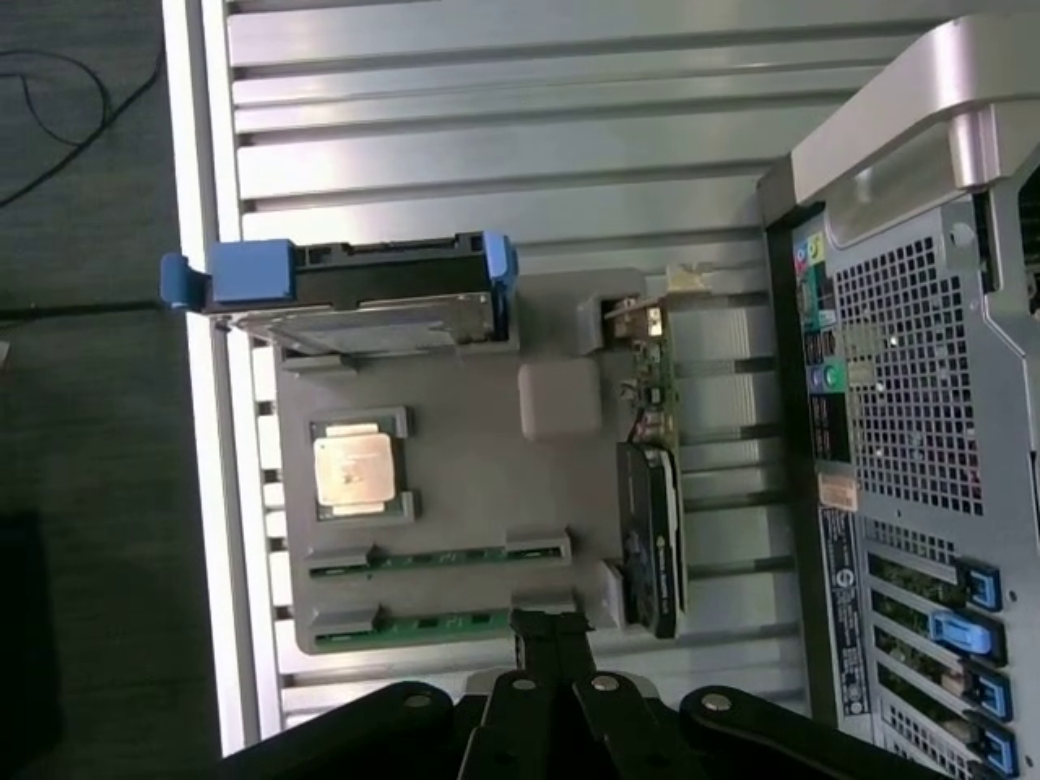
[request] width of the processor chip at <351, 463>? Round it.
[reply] 4 centimetres
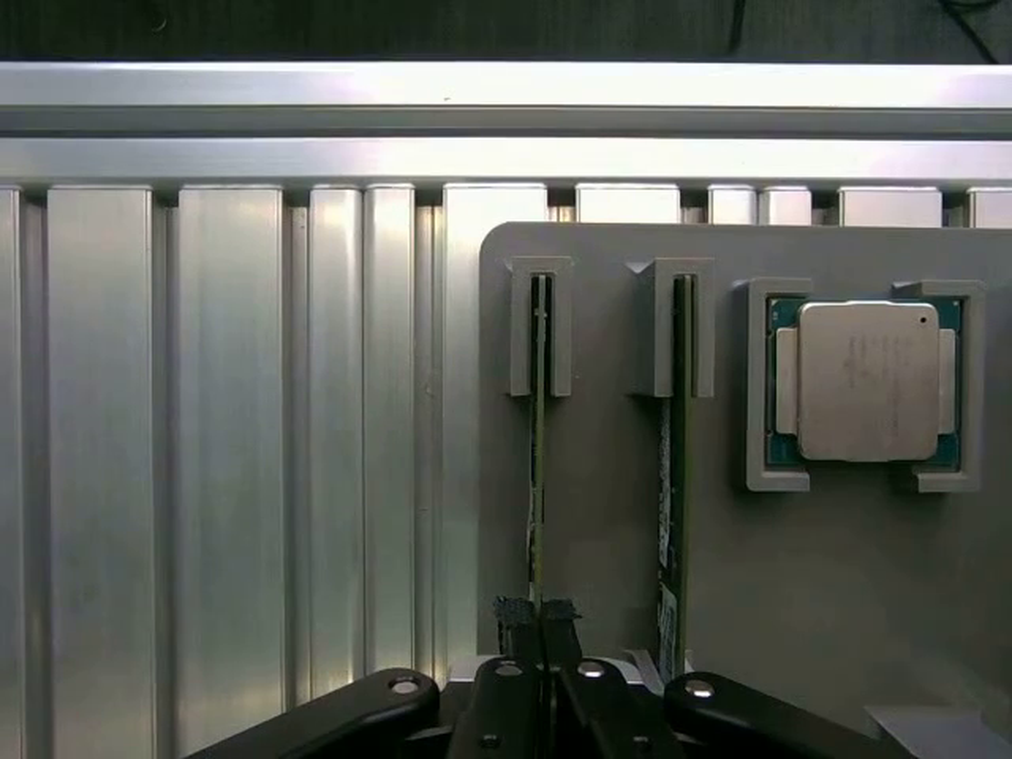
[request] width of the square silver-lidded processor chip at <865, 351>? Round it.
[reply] 4 centimetres
